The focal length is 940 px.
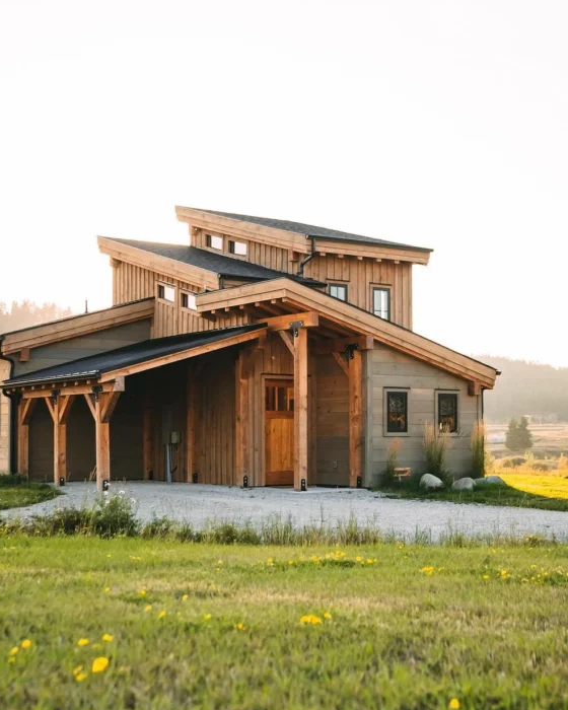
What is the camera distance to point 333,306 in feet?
69.3

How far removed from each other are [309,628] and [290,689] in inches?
49.7

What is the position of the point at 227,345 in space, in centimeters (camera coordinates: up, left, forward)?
(21, 125, 2093)

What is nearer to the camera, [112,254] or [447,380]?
[447,380]

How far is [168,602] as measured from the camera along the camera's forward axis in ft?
21.3

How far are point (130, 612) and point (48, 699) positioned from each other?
76.3 inches

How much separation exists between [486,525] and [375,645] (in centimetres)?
985

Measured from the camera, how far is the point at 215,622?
5748 millimetres

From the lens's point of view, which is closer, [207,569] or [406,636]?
[406,636]

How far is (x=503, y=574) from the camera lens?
842cm

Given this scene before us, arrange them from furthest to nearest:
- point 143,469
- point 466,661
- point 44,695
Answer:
point 143,469 → point 466,661 → point 44,695

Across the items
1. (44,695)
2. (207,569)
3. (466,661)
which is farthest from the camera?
(207,569)

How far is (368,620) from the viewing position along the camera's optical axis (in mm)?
6000

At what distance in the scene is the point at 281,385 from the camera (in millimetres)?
23269

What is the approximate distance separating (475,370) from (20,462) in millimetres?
11732

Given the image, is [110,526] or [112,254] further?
[112,254]

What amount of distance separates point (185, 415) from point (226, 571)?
1660 centimetres

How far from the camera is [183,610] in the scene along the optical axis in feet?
20.2

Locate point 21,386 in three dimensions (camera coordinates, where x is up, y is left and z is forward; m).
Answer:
(-0.78, 6.40, 22.79)

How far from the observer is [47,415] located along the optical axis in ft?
80.2

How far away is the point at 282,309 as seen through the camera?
2208 centimetres

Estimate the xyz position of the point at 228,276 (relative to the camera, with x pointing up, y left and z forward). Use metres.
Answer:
(1.98, 1.40, 23.75)

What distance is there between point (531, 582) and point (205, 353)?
1513cm
